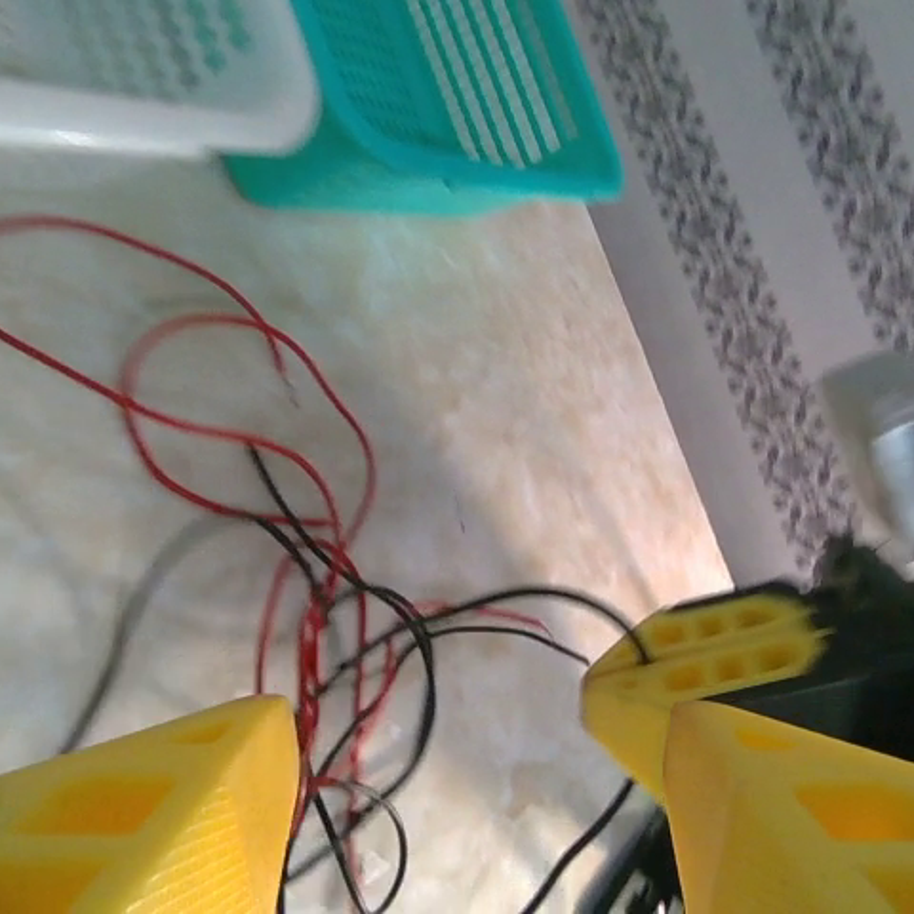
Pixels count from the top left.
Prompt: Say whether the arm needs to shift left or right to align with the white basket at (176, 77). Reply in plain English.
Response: With respect to the fingers, the white basket is located on the left.

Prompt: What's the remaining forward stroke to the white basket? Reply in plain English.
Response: Measured along the approach axis, the fingertips are short of the white basket by 25.4 cm.

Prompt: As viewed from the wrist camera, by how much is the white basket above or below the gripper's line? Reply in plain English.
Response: In the gripper's frame, the white basket sits relative to its pointing line, up or down, at 8.0 cm up.

